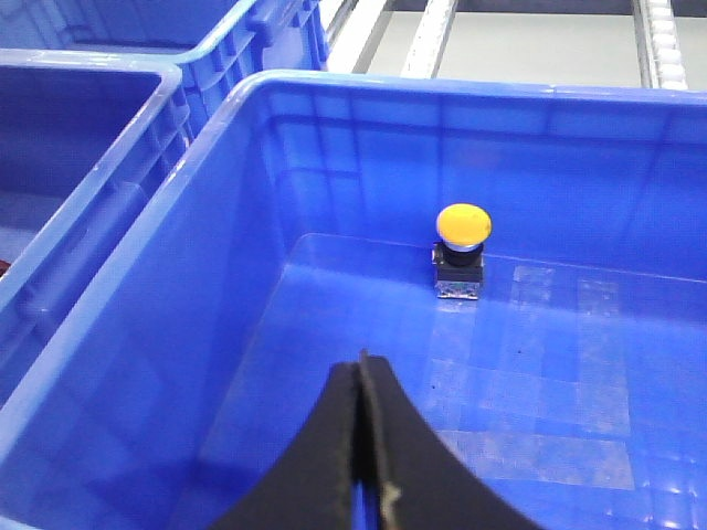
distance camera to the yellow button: 0.371 metres
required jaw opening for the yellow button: 0.036 metres
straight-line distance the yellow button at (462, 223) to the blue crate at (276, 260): 0.158 metres
